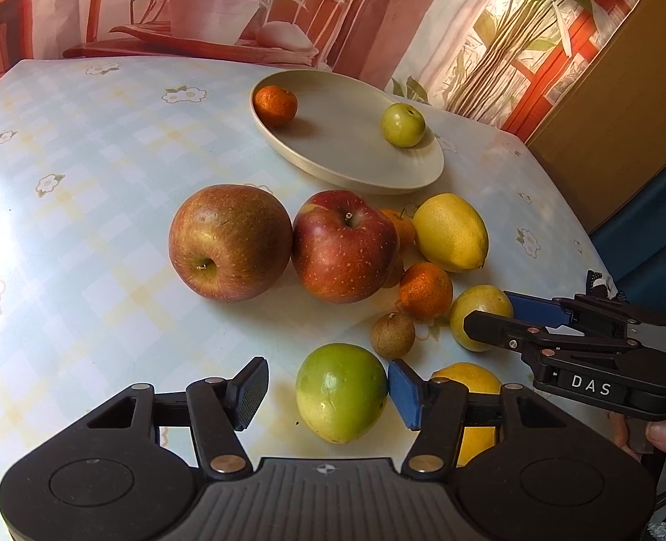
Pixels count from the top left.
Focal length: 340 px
> camera to the green apple located at (340, 392) distance pls
Answer in a sentence.
The picture puts the green apple located at (340, 392) at a depth of 13.2 cm.
> Tell me the distance between the camera and the point at (585, 238). Answer in a sentence.
Judging by eye, the point at (585, 238) is 42.8 cm from the camera.
> Which of the point at (517, 398) or the point at (355, 491) is the shorter distance from the camera? Answer in a sentence.
In the depth comparison of the point at (517, 398) and the point at (355, 491), the closer one is the point at (355, 491).
> Which is more close to camera, the point at (117, 204) or the point at (61, 294)? Answer in a sentence.
Of the point at (117, 204) and the point at (61, 294), the lower depth value goes to the point at (61, 294).
